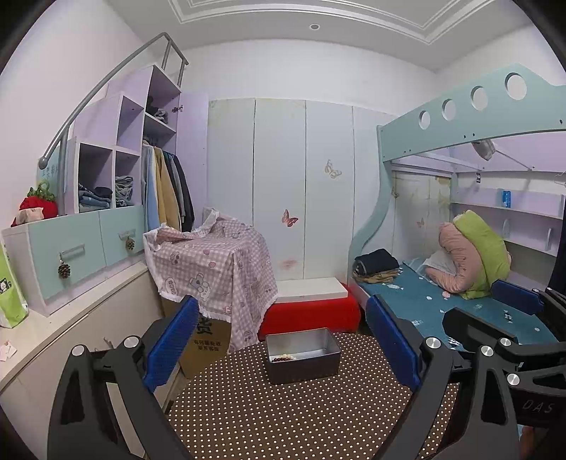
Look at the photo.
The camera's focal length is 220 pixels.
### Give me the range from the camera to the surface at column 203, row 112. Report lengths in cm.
It's about 142.0 centimetres away.

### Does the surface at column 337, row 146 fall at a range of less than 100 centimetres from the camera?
No.

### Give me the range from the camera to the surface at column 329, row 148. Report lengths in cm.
About 161.9 centimetres.

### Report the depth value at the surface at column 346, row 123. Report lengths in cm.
Roughly 158.7 centimetres.

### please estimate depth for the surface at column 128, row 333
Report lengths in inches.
Approximately 26.3 inches.

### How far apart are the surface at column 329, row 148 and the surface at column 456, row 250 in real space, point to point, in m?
~1.253 metres

